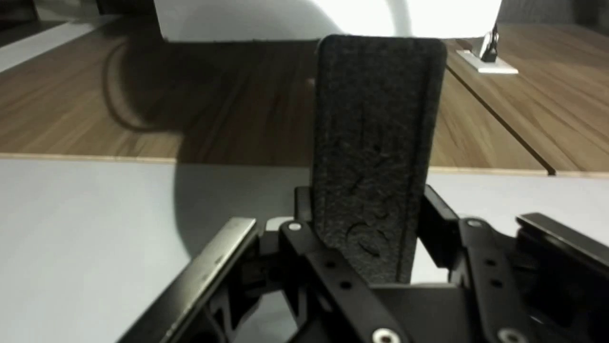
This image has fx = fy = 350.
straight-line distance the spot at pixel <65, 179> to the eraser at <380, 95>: 15.6 inches
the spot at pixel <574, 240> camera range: 4.5 inches
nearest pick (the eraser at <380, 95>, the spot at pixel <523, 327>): the spot at pixel <523, 327>
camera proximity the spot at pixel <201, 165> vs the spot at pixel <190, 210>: the spot at pixel <190, 210>
